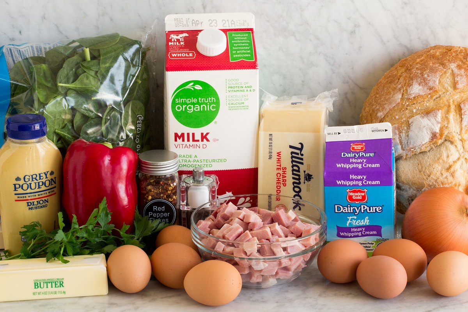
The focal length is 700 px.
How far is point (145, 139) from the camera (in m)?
0.79
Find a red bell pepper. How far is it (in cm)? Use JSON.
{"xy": [100, 182], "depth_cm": 69.3}
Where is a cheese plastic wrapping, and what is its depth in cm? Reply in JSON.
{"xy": [294, 145], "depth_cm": 75.5}
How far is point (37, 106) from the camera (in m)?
0.73
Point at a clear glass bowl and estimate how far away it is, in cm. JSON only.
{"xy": [260, 241], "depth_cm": 64.2}
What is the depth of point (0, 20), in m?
0.78
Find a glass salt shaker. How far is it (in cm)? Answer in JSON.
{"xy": [195, 193], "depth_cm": 72.3}
